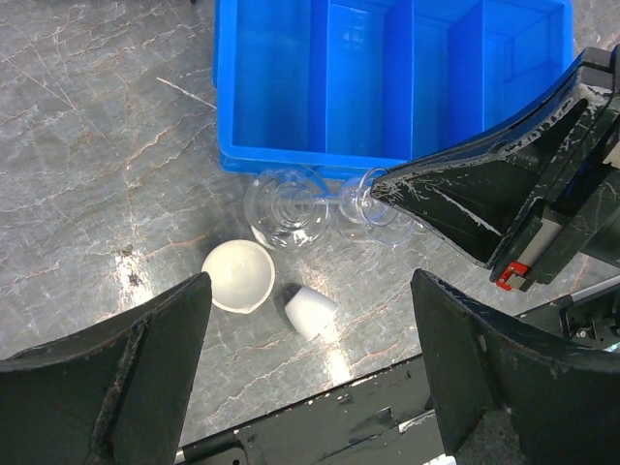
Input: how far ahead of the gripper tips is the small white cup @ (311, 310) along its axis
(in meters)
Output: Looking down the gripper's axis, the fingertips are behind the small white cup @ (311, 310) by 0.086 meters.
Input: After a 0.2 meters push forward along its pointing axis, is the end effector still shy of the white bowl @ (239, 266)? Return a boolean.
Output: False
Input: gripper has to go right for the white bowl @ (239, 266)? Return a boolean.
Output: False
